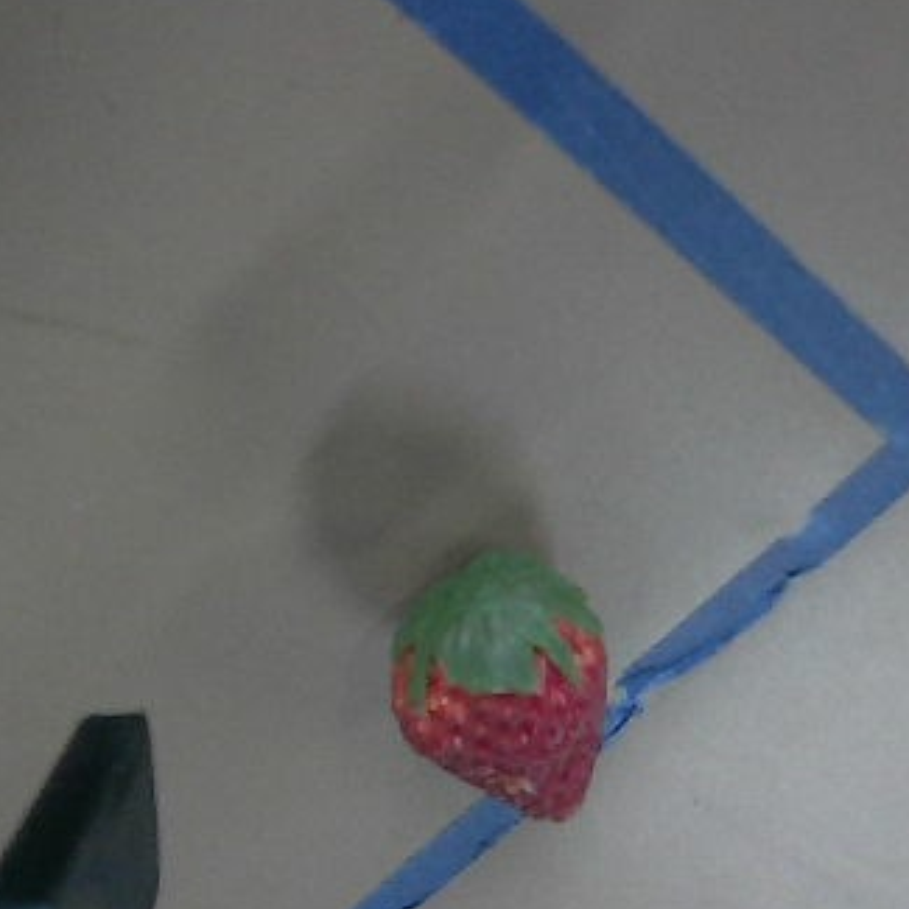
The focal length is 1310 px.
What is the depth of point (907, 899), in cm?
25.8
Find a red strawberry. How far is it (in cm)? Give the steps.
Location: (496, 653)
Edges: (405, 619), (602, 725)
Apparent size = √((602 - 405)² + (725 - 619)²) = 224 px
Actual size ≈ 3.1 cm
Depth = focal length × actual size / apparent size = 1310 × 3.1 / 224 = 18.1 cm
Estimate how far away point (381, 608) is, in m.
0.196
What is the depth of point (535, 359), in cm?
17.7
